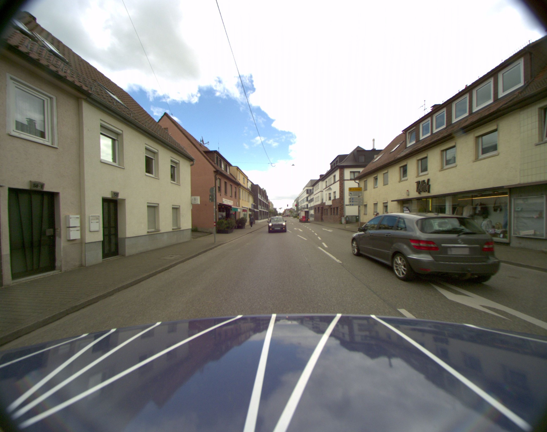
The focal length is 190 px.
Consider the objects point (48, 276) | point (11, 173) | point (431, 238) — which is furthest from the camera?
point (48, 276)

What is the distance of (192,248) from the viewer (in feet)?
32.8

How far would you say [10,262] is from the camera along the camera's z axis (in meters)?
4.46

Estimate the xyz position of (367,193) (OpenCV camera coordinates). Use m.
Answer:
(10.37, -2.78, 21.34)

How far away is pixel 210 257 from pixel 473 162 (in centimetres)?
1358

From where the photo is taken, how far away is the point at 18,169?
4457 millimetres

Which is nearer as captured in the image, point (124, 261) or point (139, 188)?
point (124, 261)

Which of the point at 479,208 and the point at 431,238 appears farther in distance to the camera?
the point at 479,208

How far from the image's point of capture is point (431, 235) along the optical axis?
12.0ft

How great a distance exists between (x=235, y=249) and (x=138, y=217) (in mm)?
4539

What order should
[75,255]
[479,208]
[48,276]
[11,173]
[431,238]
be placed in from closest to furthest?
[431,238], [11,173], [48,276], [75,255], [479,208]

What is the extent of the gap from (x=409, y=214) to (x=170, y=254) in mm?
15506

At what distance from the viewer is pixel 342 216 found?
31.0 metres

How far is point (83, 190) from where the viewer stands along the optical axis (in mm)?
5762

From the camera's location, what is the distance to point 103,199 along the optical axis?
6.43 metres

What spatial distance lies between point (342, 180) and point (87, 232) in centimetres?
3077

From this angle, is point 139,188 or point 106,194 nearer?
point 106,194

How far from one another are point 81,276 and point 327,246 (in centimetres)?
940

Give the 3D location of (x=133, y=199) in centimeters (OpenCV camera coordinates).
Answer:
(-565, -73, 768)

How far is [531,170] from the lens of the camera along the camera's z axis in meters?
7.41

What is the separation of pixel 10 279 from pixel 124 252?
9.48 feet

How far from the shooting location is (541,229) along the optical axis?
7128 millimetres

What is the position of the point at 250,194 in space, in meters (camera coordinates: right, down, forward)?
(-4.34, -4.33, 34.99)
